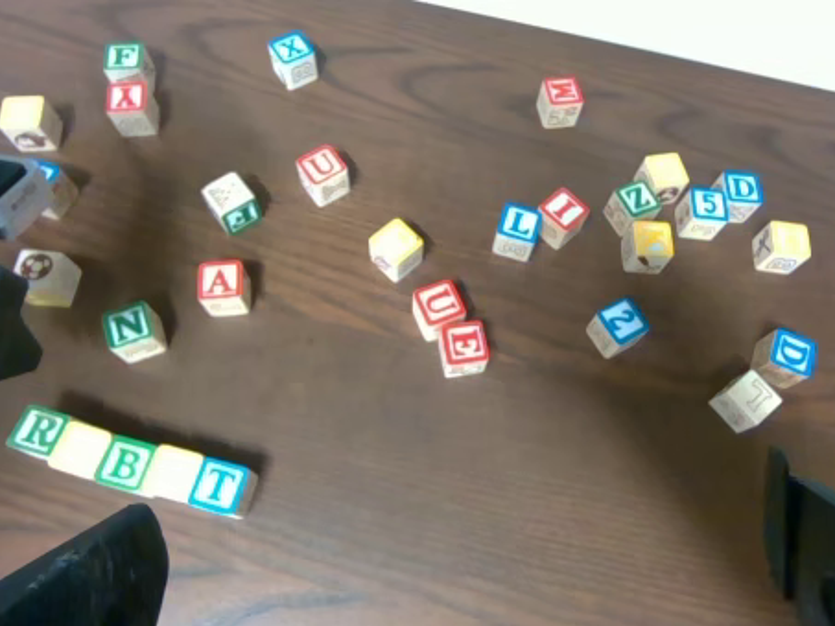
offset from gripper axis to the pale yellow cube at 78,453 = 23.6cm left, 15.5cm down
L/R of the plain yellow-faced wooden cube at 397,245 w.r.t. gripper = left
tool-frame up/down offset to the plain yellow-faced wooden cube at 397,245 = 5.8cm down
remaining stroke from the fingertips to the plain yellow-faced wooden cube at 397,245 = 35.8cm
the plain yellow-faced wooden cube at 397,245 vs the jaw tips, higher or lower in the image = higher
